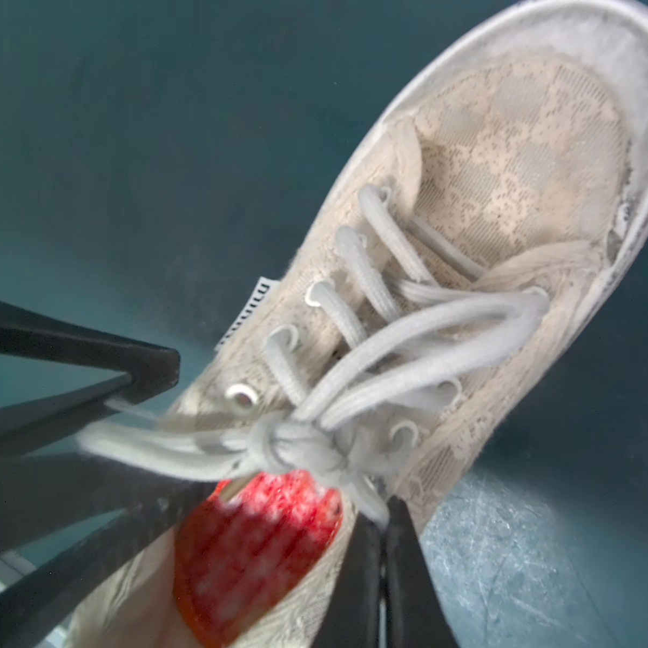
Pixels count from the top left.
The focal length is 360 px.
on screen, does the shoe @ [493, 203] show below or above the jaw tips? above
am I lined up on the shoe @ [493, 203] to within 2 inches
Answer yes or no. no
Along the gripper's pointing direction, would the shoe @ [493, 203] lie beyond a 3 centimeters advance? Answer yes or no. yes
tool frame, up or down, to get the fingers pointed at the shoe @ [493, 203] up
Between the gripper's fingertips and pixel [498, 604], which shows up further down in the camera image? pixel [498, 604]
